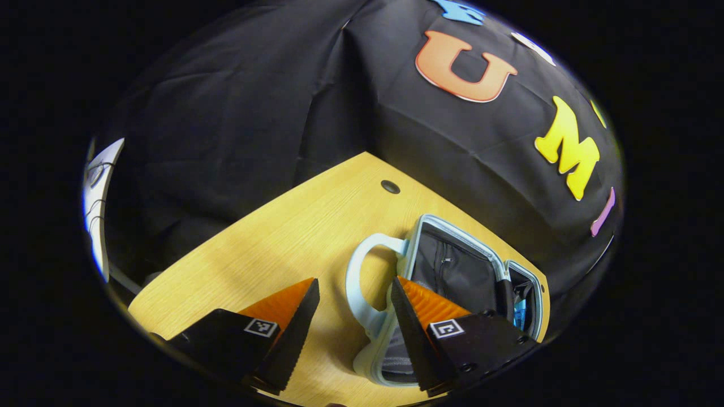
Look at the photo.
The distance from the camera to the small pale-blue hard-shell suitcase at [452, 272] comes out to 22.5 centimeters.
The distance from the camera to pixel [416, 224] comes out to 24.7 centimeters.
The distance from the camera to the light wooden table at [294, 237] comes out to 21.5 centimeters.
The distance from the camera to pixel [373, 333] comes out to 12.2 centimeters.
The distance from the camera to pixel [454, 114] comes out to 37.6 centimeters.
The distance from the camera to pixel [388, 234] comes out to 29.3 centimeters.
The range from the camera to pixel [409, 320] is 8.0 centimeters.
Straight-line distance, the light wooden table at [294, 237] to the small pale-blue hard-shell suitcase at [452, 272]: 23.0 centimeters.
